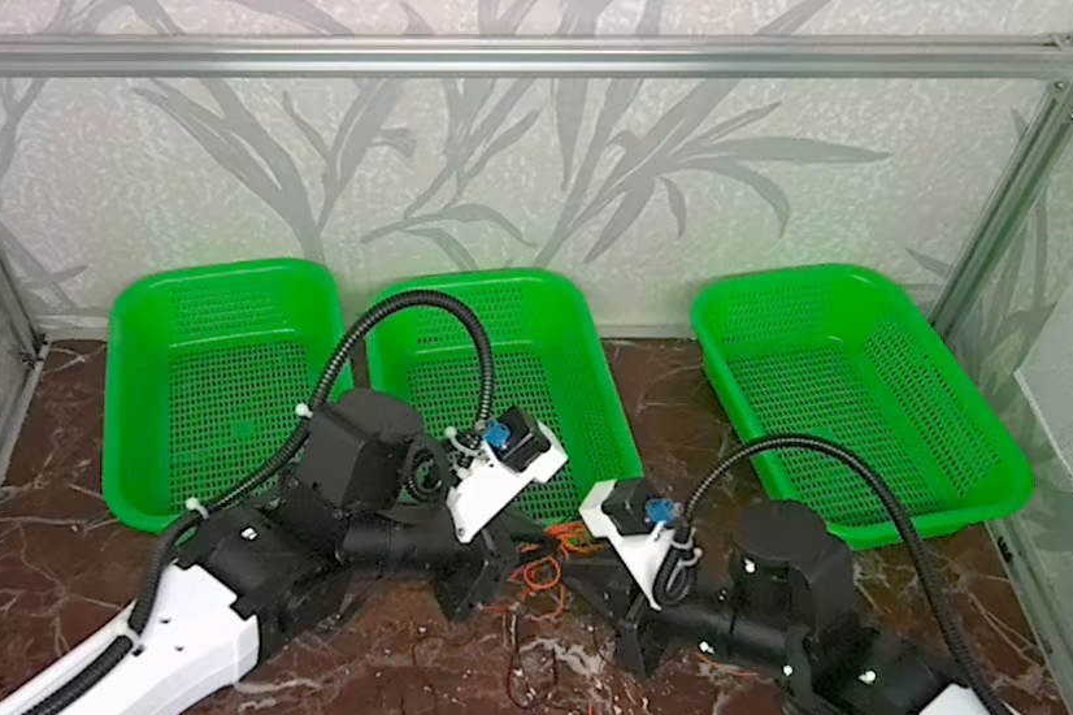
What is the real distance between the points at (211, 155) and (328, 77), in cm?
17.0
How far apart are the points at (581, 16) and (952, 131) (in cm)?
44.8
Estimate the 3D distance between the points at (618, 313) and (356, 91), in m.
0.454
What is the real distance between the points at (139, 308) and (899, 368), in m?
0.929
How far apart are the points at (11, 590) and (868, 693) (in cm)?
83.1
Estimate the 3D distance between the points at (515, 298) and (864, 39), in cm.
46.4
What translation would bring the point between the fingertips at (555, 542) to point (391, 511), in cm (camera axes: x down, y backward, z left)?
-3.4, 10.4, 11.8
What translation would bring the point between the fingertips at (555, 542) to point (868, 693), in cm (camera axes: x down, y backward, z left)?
7.1, 15.0, -17.0
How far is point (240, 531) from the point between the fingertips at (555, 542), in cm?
26.1
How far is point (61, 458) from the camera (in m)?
1.116
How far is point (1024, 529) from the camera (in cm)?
110.6
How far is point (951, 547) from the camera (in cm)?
103.7
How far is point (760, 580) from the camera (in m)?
0.600
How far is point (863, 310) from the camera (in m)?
1.177
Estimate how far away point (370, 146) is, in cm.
107.8
